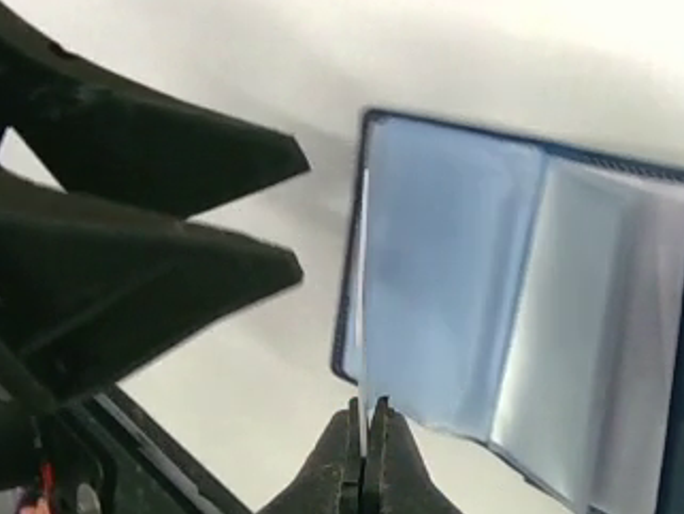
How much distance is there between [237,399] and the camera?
15.46 inches

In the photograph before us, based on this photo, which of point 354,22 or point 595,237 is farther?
point 354,22

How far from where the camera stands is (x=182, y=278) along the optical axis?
0.24 m

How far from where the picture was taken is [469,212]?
268 millimetres

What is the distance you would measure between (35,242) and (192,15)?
212mm

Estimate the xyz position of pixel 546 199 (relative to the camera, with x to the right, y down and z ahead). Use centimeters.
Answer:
(6.1, -1.7, 24.7)

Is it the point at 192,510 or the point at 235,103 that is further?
the point at 192,510

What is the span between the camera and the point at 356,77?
31.8cm

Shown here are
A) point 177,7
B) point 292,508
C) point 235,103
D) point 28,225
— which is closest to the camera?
point 292,508

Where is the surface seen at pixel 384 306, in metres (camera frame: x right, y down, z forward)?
(0.016, 0.018, 0.300)

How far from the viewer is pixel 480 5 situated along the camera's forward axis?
0.27 meters

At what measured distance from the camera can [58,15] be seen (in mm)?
513

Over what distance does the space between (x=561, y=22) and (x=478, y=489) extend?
0.15 meters

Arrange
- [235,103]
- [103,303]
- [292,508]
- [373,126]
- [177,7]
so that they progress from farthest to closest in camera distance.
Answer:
[177,7] → [235,103] → [373,126] → [103,303] → [292,508]

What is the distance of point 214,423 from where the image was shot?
0.41 m

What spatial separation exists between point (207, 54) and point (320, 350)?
0.490 ft

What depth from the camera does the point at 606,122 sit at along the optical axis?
0.24m

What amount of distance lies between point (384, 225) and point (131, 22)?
0.724 feet

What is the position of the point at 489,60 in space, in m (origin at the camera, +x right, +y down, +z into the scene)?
(0.047, -0.062, 0.270)

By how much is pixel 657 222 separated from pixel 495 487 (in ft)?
0.36

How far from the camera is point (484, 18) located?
271 millimetres

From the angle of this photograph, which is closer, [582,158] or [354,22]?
[582,158]

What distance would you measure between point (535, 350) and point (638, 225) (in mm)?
49
